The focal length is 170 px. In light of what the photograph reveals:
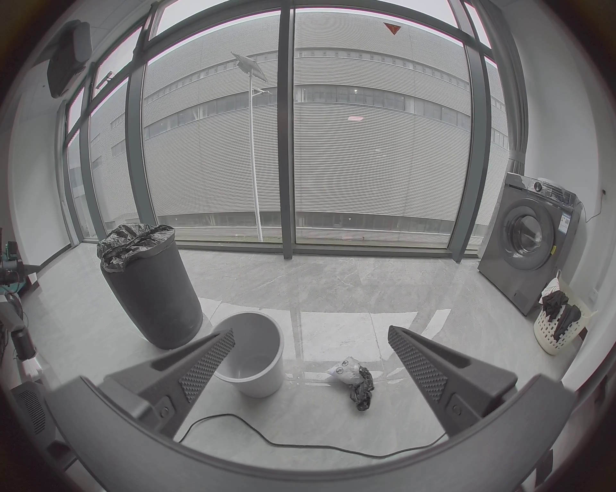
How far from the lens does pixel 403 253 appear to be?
1030 mm

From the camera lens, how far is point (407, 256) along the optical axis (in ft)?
3.390

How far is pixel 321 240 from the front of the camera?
1.142 metres
